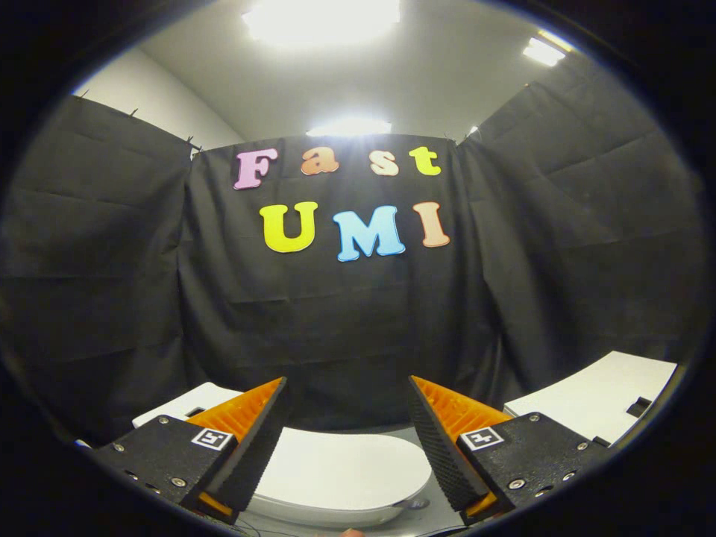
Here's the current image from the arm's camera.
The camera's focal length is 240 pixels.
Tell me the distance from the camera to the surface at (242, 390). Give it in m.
1.02 metres
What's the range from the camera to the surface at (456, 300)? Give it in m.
1.23 metres
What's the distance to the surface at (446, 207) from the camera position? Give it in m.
1.36 metres
